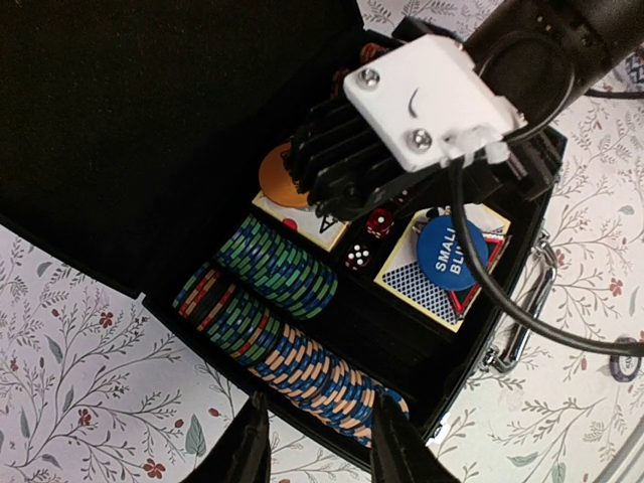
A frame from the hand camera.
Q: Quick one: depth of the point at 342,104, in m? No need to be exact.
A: around 0.10 meters
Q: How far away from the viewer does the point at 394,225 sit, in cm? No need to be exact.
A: around 23 centimeters
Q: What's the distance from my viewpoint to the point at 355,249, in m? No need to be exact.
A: around 0.23 meters
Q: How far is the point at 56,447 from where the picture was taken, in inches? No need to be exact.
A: around 8 inches
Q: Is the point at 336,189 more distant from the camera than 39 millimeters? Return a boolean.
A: true
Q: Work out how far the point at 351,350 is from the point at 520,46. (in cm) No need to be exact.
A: around 19 centimeters
